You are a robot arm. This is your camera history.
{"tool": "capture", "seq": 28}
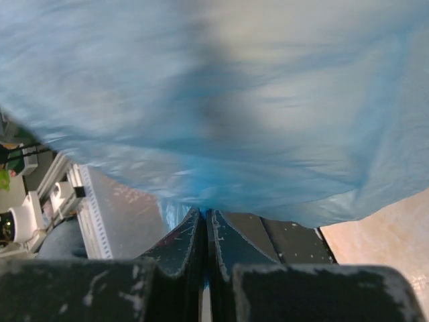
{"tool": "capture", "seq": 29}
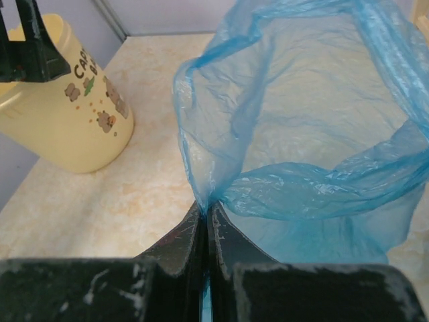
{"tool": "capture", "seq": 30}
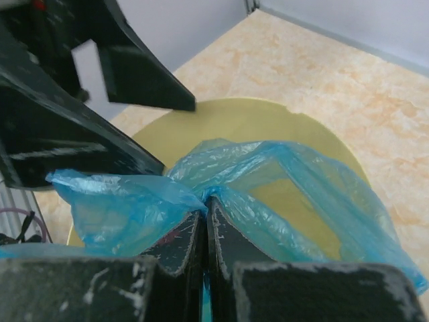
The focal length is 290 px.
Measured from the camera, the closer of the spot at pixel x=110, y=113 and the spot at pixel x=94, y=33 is the spot at pixel x=94, y=33.
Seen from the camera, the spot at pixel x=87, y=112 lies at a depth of 14.7 centimeters.
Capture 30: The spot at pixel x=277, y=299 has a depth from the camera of 3.1 centimeters.
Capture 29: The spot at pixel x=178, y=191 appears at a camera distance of 53.2 centimeters.
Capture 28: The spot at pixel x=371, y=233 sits 28.8 centimeters from the camera.
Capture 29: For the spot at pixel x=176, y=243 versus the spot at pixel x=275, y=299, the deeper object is the spot at pixel x=176, y=243.
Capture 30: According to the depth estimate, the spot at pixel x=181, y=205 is 14.2 centimeters from the camera.
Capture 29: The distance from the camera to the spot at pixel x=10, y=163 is 73.5 centimeters.
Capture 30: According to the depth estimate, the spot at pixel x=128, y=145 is 15.4 centimeters from the camera.
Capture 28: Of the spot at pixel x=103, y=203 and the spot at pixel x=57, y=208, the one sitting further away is the spot at pixel x=57, y=208.
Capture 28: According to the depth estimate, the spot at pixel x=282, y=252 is 35.2 centimeters from the camera.
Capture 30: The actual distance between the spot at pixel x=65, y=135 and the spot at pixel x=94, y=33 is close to 10.5 centimeters.
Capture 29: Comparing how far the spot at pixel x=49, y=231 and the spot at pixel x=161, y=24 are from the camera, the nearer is the spot at pixel x=49, y=231.
